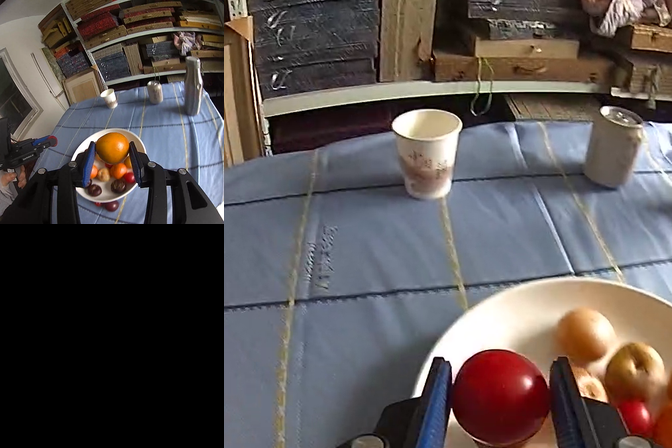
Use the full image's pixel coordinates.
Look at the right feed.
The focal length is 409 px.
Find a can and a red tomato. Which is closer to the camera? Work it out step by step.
Can: at (612, 144), depth ≈ 45.2 cm
Red tomato: at (500, 395), depth ≈ 11.1 cm
Comparison: 11.1 < 45.2
Closer to the camera: red tomato
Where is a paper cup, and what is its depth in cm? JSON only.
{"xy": [425, 153], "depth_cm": 39.7}
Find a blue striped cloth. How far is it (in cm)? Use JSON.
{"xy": [293, 297], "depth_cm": 33.8}
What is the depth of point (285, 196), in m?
0.433
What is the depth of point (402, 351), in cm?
31.3
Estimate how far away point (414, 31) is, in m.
1.069
